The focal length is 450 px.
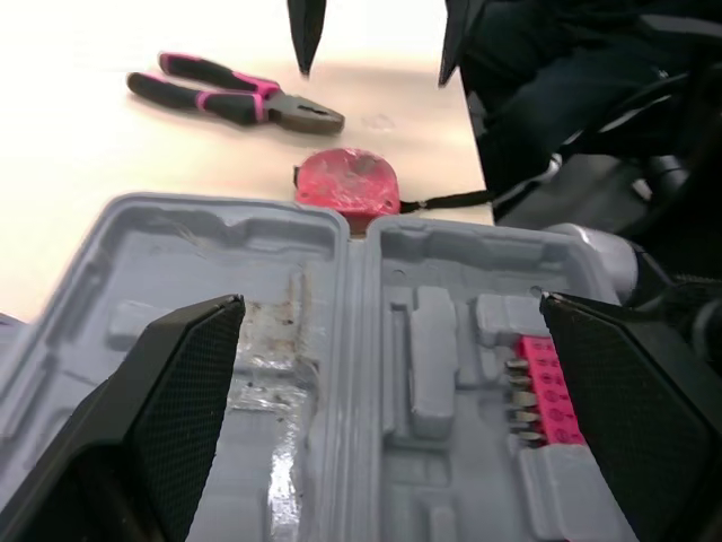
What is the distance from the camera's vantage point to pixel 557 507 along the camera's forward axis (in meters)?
0.16

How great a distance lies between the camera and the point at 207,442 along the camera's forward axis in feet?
0.26

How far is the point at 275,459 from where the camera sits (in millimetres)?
171

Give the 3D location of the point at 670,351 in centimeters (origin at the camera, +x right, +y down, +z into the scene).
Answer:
(4.8, 1.2, 6.8)

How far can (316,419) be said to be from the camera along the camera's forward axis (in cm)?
16.6

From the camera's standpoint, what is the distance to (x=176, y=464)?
2.61 inches

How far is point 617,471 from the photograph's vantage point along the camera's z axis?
0.240ft

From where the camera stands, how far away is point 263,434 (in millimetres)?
178

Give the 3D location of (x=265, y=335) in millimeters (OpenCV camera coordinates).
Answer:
(-42, 29, 199)

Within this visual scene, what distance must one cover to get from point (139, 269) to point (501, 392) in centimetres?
18.1

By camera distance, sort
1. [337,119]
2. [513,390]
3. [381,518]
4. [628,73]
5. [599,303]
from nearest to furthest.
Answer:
[599,303] → [381,518] → [513,390] → [337,119] → [628,73]

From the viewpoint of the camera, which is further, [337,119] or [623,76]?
[623,76]

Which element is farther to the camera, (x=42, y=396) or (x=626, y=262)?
(x=626, y=262)

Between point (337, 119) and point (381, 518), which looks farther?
point (337, 119)

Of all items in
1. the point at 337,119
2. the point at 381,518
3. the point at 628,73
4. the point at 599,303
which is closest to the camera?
the point at 599,303

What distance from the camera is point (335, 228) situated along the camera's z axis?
0.22 meters

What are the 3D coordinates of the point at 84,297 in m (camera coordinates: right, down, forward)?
(-0.122, 0.011, 0.196)

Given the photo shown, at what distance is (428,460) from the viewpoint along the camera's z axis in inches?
6.90

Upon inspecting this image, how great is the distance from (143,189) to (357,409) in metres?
0.20

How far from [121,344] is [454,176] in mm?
227

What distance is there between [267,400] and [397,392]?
5.4 cm

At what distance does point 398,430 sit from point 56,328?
144 millimetres

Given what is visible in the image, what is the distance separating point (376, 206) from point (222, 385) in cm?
16.5
